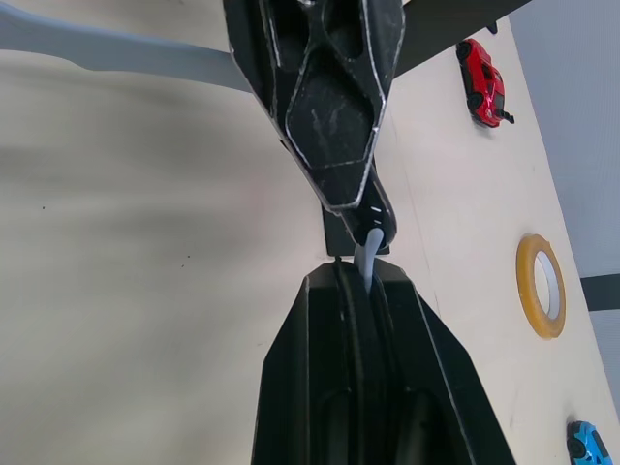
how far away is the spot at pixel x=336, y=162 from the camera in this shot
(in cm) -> I'd estimate 6.7 cm.
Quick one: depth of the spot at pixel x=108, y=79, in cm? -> Estimated at 14.5 cm.
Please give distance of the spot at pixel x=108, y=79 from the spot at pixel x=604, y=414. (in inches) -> Just about 25.1 in.
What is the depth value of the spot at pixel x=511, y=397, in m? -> It's roughly 0.319 m from the lens.
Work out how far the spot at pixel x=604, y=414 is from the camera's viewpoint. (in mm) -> Roughly 483 mm.
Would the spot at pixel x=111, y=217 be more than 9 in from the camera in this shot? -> No
